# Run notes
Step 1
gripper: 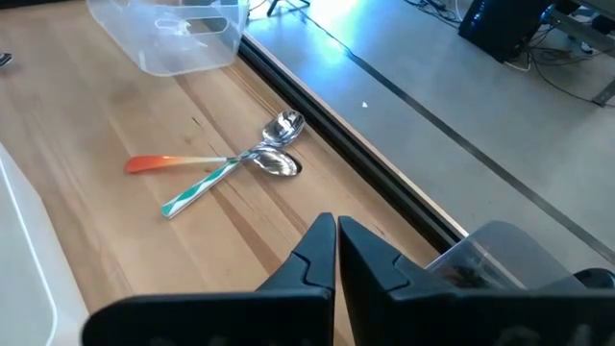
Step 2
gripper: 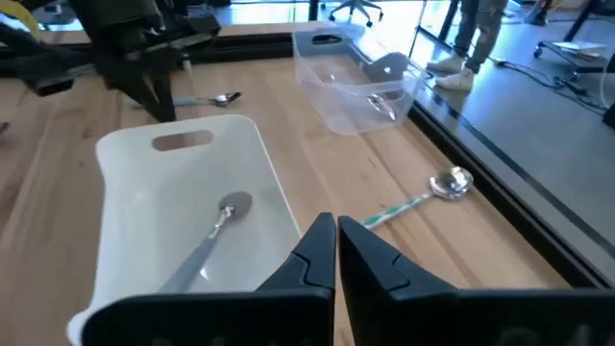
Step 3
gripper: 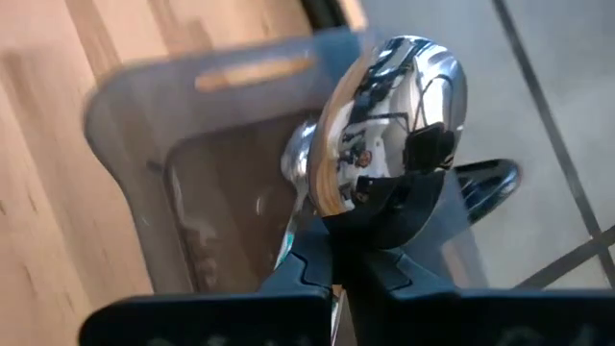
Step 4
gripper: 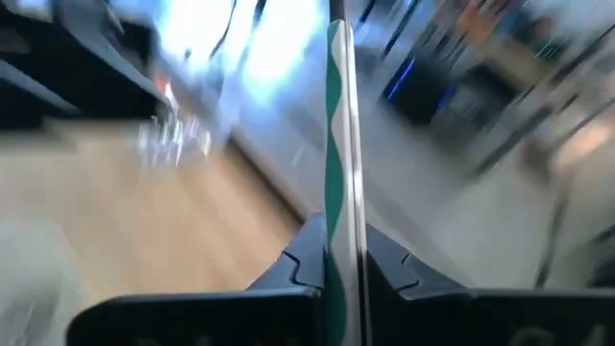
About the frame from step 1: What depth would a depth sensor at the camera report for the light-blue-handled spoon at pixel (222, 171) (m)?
~0.301 metres
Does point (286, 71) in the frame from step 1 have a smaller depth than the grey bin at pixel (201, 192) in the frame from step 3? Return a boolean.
false
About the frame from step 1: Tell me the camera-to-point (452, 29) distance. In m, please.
~2.581 metres
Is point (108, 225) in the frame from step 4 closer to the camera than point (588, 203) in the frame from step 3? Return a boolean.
true
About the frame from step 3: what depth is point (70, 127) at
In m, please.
~0.175 metres
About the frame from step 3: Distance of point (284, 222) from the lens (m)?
~0.198 metres
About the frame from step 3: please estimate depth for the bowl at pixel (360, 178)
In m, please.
~0.081 metres
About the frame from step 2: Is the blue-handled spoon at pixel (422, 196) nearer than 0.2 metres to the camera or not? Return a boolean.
false
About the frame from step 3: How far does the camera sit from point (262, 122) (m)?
~0.203 metres
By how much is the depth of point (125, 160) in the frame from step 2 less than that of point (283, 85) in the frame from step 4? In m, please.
2.214 metres
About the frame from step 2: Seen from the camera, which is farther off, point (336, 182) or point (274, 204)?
point (336, 182)
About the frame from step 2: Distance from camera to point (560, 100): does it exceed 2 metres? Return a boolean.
true
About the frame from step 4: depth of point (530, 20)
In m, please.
~2.657 metres
